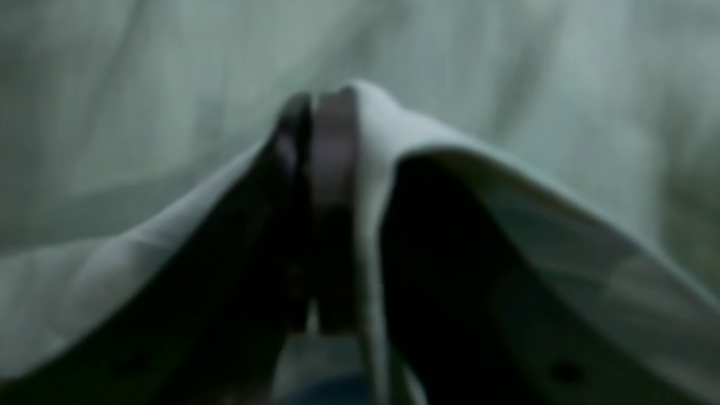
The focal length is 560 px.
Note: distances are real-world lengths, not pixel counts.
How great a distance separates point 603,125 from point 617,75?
0.021 meters

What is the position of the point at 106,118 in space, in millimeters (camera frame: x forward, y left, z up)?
(251, 116, 39)

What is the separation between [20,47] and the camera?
271 millimetres

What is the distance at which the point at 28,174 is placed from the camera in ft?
0.809

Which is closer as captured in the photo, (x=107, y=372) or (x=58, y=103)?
(x=107, y=372)

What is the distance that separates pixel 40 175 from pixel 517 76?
0.208 meters

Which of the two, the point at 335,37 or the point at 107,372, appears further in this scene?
the point at 335,37

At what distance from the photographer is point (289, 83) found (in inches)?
9.02

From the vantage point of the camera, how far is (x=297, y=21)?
23.3 centimetres

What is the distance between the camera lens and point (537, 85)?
0.194 m

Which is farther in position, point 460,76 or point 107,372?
point 460,76

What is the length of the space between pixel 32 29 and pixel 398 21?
0.615 feet

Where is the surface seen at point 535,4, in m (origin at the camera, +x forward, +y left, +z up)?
(0.203, -0.064, 0.073)

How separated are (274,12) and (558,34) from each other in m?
0.117

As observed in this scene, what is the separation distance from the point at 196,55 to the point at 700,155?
0.644 ft

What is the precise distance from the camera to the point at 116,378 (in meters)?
0.056

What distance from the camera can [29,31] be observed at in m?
0.271

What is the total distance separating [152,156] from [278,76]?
0.067 meters

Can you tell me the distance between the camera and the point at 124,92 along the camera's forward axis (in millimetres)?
250

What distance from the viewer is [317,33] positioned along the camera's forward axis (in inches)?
9.04

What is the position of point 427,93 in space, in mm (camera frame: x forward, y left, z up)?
(208, -25, 41)
